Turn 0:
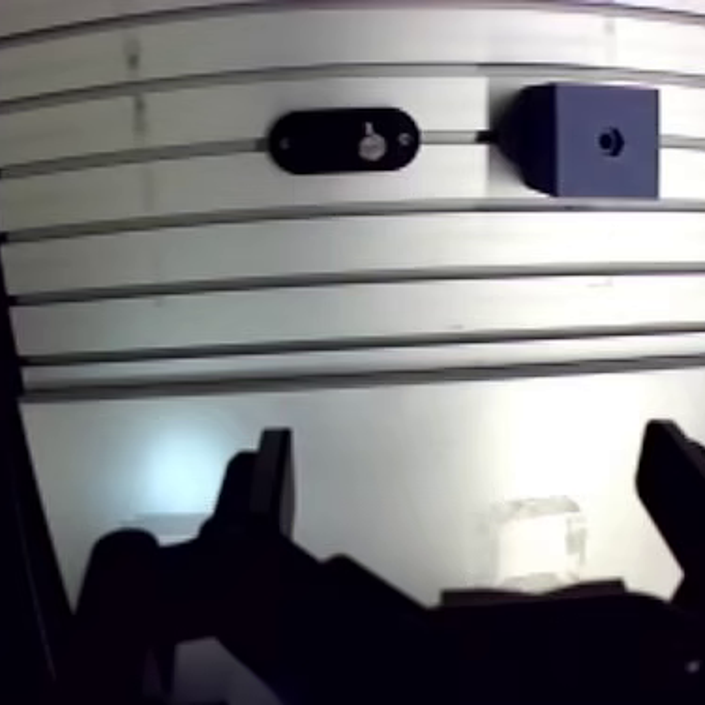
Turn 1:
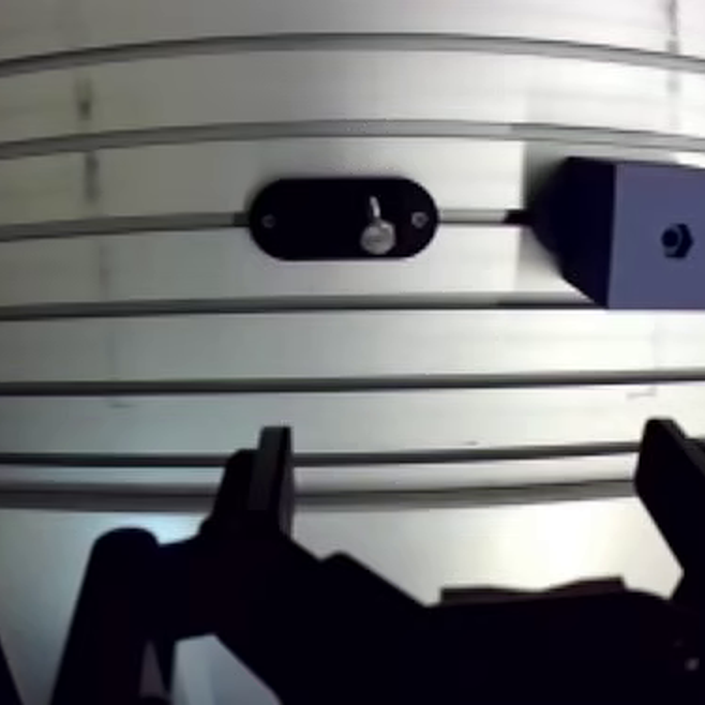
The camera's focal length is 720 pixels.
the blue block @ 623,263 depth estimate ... 34 cm
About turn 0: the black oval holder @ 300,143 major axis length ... 11 cm
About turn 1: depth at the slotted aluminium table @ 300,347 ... 42 cm
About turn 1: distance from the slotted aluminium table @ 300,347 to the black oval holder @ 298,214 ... 8 cm
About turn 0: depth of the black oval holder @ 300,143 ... 48 cm
